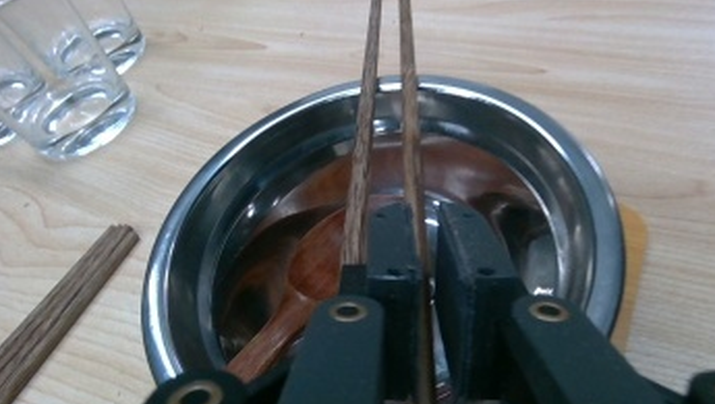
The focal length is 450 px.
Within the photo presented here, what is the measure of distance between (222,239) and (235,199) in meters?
0.015

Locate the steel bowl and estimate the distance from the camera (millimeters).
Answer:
(570, 181), 126 millimeters

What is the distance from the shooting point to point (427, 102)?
0.164 meters

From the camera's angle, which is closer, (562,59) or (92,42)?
(562,59)

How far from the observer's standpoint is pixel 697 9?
0.749 ft

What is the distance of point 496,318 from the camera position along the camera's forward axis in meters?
0.074

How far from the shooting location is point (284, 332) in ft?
0.333

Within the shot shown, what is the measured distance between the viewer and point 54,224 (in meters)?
0.240

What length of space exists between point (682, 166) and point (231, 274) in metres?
0.180

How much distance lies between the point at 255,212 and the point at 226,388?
0.117m

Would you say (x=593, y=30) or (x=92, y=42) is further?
(x=92, y=42)

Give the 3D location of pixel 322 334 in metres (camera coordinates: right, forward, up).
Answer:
(-0.005, 0.064, -0.019)

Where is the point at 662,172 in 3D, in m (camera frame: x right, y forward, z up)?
(0.123, 0.174, 0.012)

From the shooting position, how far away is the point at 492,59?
9.50 inches

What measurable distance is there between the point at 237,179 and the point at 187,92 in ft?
0.497

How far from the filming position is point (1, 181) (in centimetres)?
27.5

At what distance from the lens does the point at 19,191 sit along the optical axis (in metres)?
0.265

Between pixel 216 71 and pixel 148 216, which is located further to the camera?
pixel 216 71
